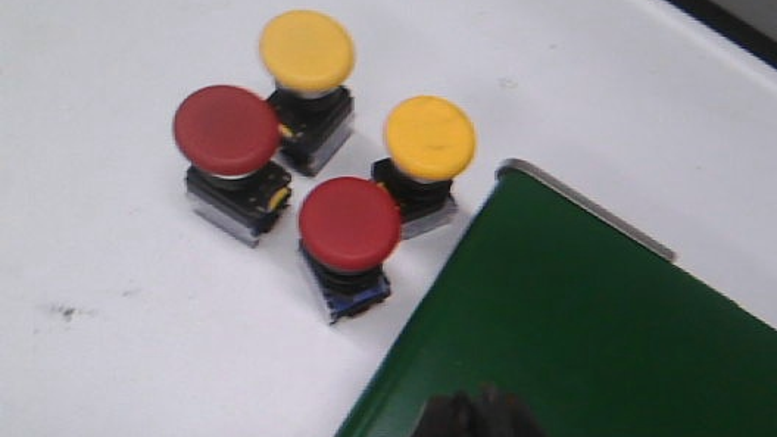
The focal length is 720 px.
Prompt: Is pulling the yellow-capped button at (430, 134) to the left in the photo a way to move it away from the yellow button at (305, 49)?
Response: No

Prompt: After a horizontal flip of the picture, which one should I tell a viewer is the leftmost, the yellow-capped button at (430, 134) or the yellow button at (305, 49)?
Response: The yellow-capped button

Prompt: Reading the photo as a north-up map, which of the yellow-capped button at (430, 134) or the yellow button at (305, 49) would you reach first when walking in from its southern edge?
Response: The yellow-capped button

